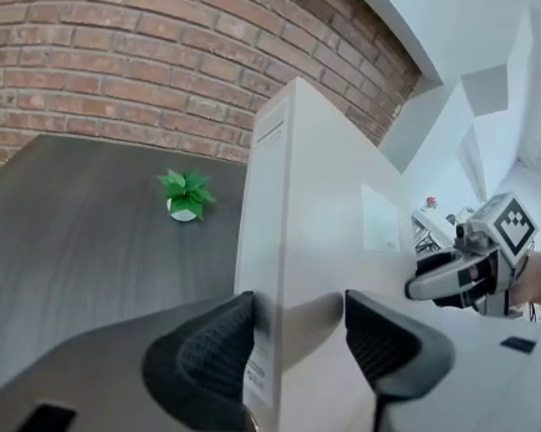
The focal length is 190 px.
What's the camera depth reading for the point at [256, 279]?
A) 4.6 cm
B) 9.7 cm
B)
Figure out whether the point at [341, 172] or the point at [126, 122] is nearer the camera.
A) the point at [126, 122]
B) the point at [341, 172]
B)
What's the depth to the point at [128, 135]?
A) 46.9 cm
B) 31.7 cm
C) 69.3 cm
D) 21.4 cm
A)
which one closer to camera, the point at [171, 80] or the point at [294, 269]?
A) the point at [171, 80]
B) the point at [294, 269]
B)
